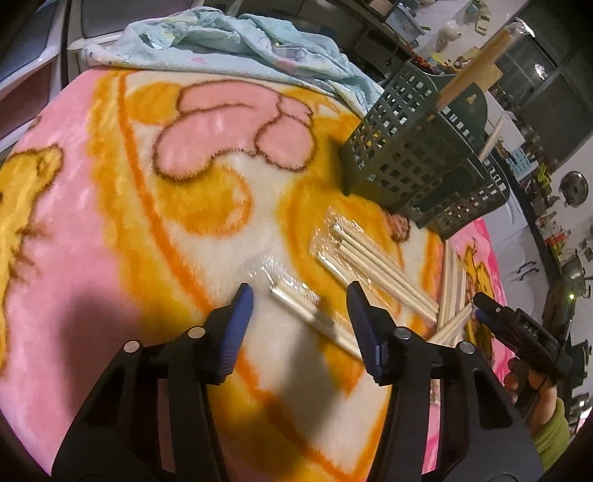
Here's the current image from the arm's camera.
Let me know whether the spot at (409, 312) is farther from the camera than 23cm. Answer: No.
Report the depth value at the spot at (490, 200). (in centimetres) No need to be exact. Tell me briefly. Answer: About 18cm.
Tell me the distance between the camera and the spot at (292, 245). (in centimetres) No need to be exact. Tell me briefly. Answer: Approximately 14cm.
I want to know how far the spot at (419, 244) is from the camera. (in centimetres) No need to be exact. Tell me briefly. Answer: Somewhere near 22cm.
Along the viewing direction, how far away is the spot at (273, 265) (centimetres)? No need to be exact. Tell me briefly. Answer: Somewhere near 13cm.
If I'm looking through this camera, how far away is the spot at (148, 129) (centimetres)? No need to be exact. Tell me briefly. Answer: Looks like 13cm.
